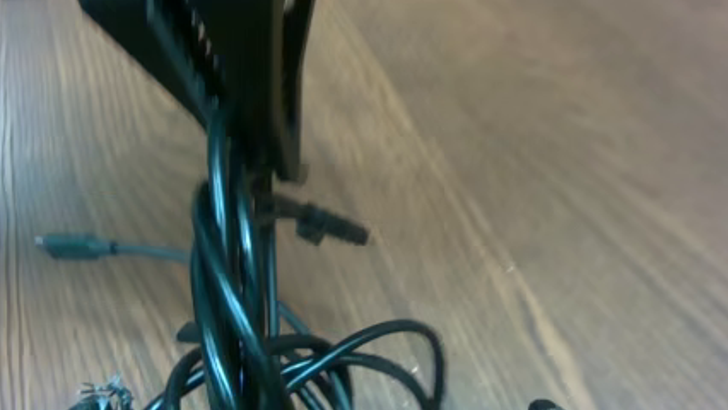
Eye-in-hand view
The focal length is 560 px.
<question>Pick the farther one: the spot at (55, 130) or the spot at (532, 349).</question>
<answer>the spot at (55, 130)</answer>
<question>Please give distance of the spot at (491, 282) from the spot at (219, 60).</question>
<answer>24.1 centimeters</answer>
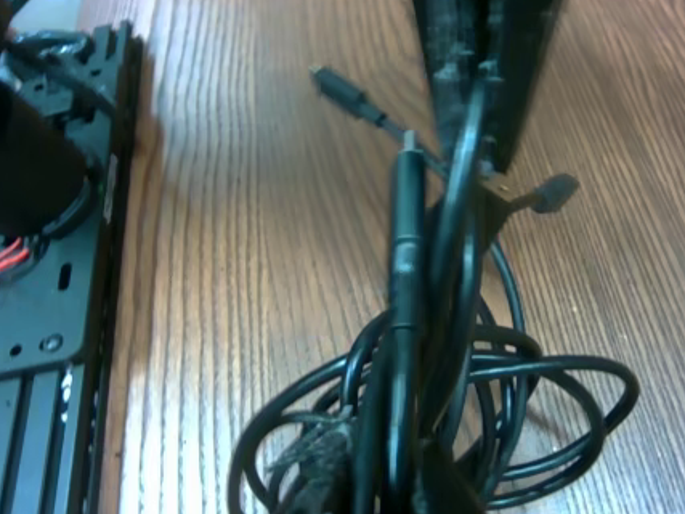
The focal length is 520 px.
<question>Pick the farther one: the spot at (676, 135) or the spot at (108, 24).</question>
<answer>the spot at (108, 24)</answer>
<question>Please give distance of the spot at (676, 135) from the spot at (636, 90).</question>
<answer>3.6 centimeters</answer>
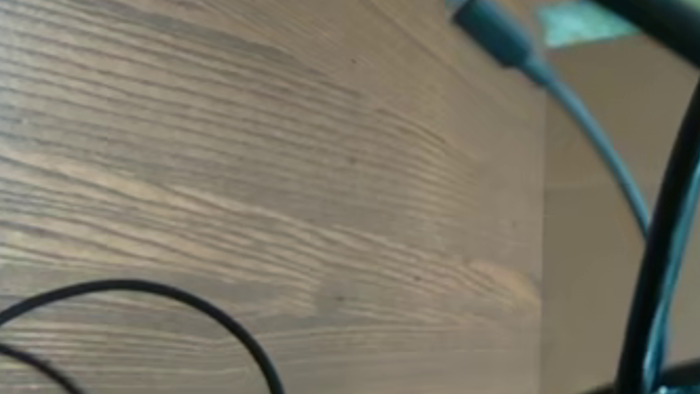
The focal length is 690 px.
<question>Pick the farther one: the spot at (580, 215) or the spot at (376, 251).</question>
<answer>the spot at (580, 215)</answer>
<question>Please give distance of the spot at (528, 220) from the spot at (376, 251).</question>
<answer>39.8 centimeters</answer>
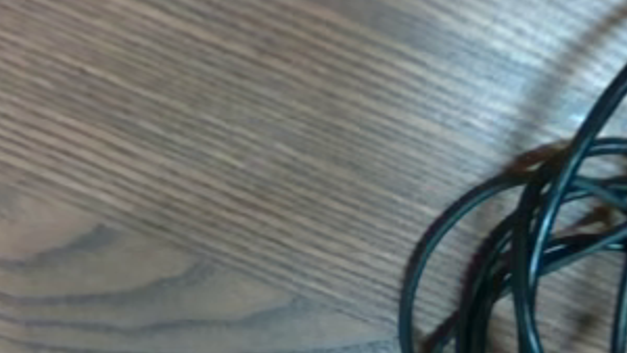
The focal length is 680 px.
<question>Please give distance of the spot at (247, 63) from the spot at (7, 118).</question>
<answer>7.1 centimeters</answer>
